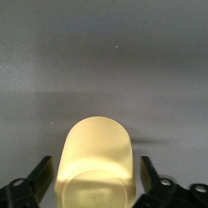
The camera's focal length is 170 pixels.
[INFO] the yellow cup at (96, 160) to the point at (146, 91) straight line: 0.10 m
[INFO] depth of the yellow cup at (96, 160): 0.11 m
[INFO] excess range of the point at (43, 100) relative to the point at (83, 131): 0.03 m
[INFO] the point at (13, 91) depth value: 0.18 m
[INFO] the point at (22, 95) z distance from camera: 0.18 m
